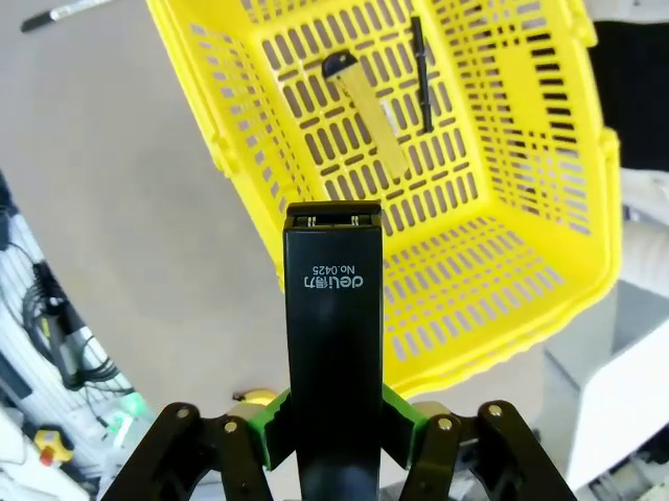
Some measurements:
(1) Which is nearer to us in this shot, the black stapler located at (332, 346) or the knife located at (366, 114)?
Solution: the black stapler
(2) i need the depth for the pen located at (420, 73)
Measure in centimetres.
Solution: 35.4 cm
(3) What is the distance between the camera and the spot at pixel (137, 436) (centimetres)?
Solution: 63.2 cm
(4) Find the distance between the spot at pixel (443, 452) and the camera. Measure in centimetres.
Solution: 8.4 cm
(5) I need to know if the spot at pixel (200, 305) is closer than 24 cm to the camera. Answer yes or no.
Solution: no
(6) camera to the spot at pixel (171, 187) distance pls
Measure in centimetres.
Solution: 38.3 cm
